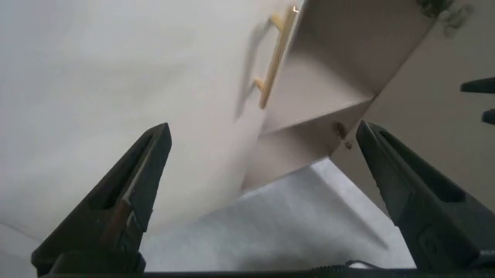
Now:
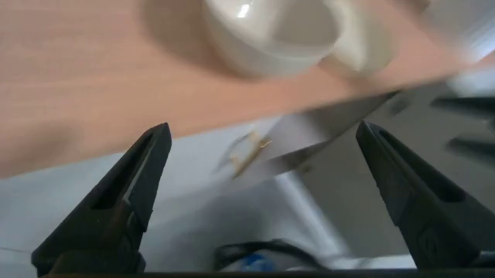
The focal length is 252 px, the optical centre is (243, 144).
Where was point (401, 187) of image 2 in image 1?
on the gripper
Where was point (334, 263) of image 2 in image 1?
out of view
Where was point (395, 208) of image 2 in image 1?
on the gripper
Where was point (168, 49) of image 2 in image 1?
out of view
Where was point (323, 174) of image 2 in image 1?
hidden
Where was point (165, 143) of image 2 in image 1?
on the gripper
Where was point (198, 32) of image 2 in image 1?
out of view
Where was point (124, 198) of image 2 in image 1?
on the gripper
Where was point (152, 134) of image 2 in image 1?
on the gripper
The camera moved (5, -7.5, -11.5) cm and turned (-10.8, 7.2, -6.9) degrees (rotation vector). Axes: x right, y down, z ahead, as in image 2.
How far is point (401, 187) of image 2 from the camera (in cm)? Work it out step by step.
Match in image 1: it moves with the camera, so can't triangulate
Estimated depth ~ 9.4 cm
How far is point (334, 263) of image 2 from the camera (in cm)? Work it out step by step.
Match in image 1: out of view, so can't triangulate
Estimated depth ~ 99.5 cm
